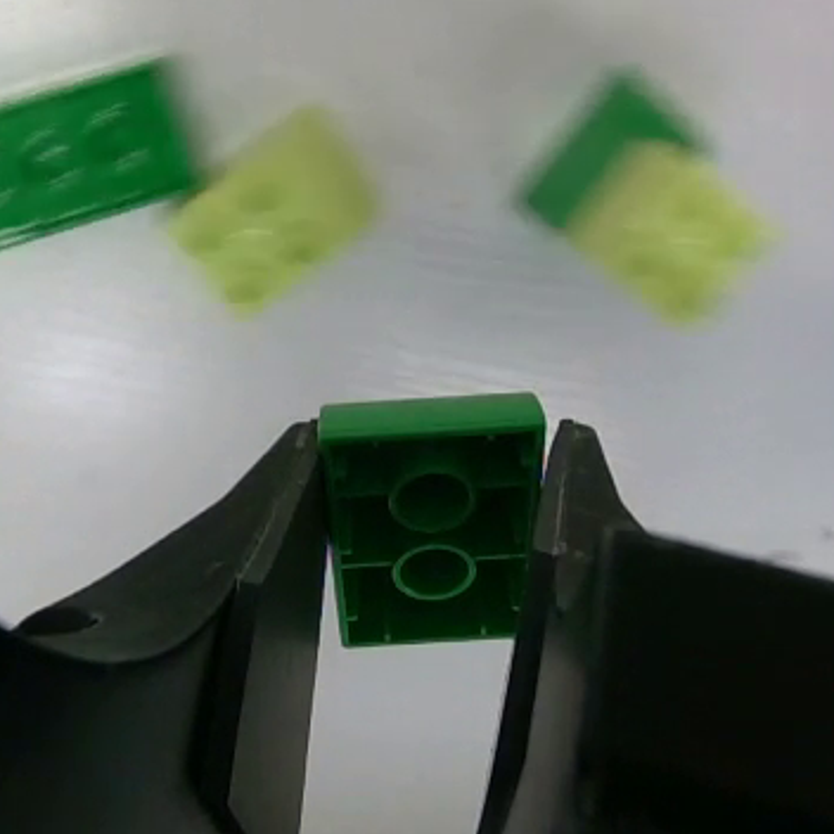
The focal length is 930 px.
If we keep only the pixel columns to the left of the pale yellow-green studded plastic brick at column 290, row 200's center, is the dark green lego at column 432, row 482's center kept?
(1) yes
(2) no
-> 2
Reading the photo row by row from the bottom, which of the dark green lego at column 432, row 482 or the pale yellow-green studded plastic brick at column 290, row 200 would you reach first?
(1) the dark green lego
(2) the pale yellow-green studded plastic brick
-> 1
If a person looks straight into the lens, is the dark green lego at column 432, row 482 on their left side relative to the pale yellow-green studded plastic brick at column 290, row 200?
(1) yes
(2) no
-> 1
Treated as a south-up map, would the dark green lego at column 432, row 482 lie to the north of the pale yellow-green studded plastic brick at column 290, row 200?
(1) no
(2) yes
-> 2
